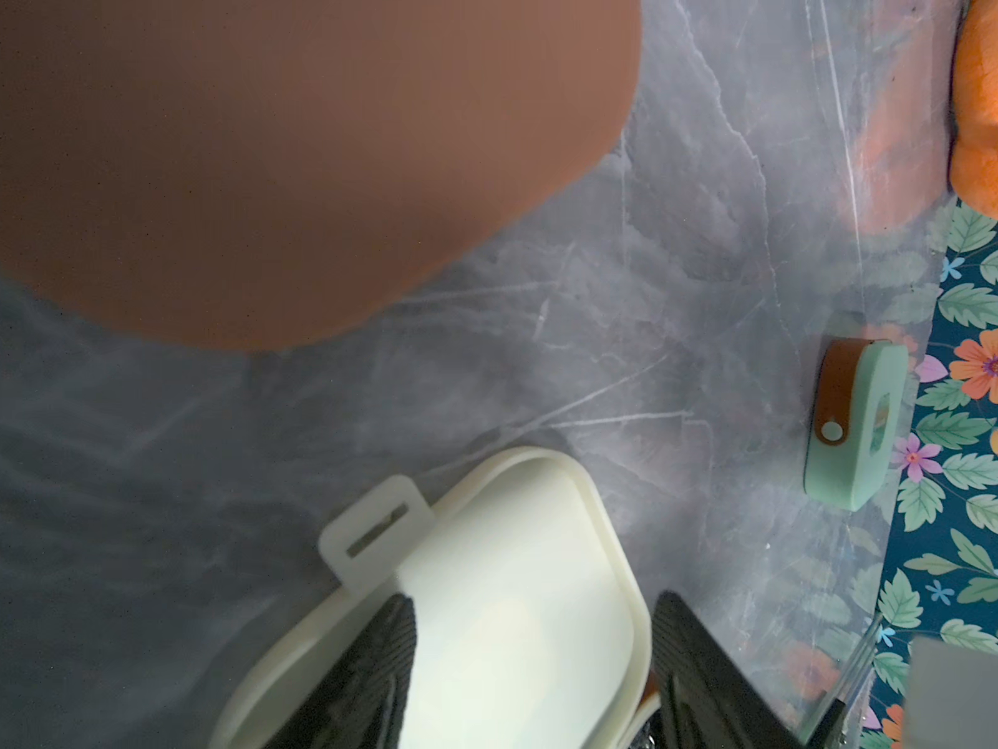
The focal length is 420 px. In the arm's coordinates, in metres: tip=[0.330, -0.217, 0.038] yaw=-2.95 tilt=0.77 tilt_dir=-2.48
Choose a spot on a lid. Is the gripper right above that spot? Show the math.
Lid: at (530, 666)
Spot straight below the gripper: (484, 567)
Gap right in the image ≈ 0.018 m
Gap up in the image ≈ -0.040 m
Image right, in the arm's axes = (cos(yaw), sin(yaw)) = (cos(-2.95), sin(-2.95)) = (-0.982, -0.190)
Image up, in the arm's axes = (-sin(yaw), cos(yaw)) = (0.190, -0.982)
Move = gap right * image right + gap up * image up = 0.018 * (-0.982, -0.190) + (-0.040) * (0.190, -0.982) = (-0.025, 0.036) m
New position = tip + move = (0.330, -0.217) + (-0.025, 0.036) = (0.305, -0.181) m
Distance to move = sqrt((-0.025)^2 + 0.036^2) = 0.044 m
Lined up (within 0.02 m)? 0.044 >= 0.02, so no
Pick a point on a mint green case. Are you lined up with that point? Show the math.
Mint green case: at (846, 469)
Spot straight below the gripper: (484, 567)
Gap right in the image ≈ 0.261 m
Gap up in the image ≈ -0.032 m (measured in the arm's xy plane; from this camera angle, the point appears above the landing spot)
Image right, in the arm's axes = (cos(yaw), sin(yaw)) = (cos(-2.95), sin(-2.95)) = (-0.982, -0.190)
Image up, in the arm's axes = (-sin(yaw), cos(yaw)) = (0.190, -0.982)
Move = gap right * image right + gap up * image up = 0.261 * (-0.982, -0.190) + (-0.032) * (0.190, -0.982) = (-0.262, -0.018) m
New position = tip + move = (0.330, -0.217) + (-0.262, -0.018) = (0.068, -0.235) m
Distance to move = sqrt((-0.262)^2 + (-0.018)^2) = 0.263 m
Lined up (within 0.02 m)? 0.263 >= 0.02, so no
